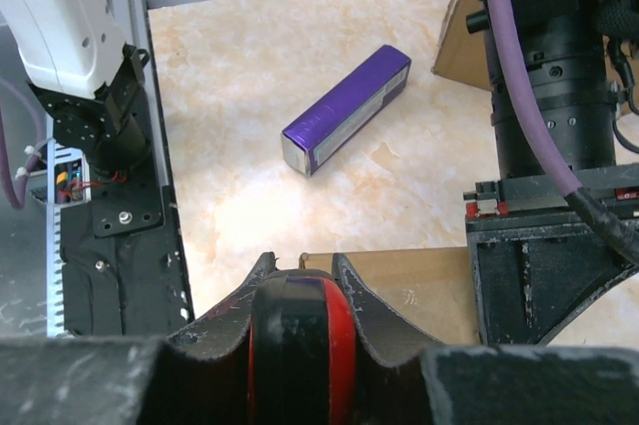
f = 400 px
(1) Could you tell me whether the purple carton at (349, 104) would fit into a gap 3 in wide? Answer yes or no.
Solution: yes
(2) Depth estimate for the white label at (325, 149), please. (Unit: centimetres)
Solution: 43.8 cm
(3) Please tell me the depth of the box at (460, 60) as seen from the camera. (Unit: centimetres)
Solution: 49.5 cm
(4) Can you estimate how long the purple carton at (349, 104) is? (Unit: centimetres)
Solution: 19.2 cm
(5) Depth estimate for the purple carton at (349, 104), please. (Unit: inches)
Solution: 17.3 in
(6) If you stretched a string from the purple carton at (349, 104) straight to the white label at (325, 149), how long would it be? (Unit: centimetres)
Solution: 5.7 cm
